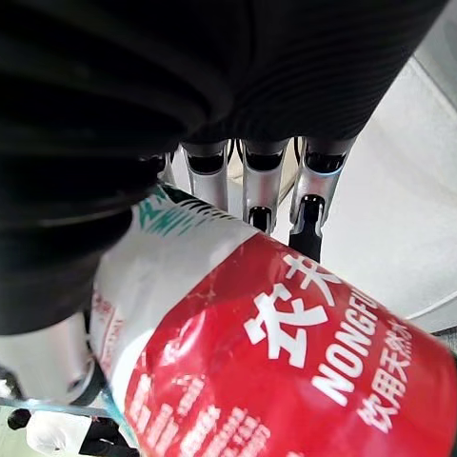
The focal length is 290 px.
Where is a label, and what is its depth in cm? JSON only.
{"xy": [277, 361], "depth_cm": 6.7}
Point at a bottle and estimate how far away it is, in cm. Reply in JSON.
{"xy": [234, 347], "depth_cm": 6.9}
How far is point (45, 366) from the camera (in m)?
0.070
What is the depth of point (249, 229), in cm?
9.1
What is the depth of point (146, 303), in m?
0.075
